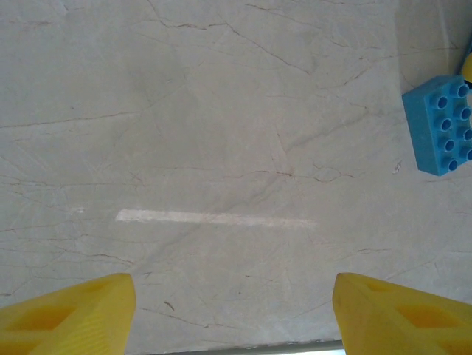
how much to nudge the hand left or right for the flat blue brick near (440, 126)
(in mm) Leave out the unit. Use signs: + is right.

139

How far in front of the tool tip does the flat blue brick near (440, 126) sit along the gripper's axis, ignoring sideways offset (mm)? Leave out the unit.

118

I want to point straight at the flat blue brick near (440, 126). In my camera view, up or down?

up

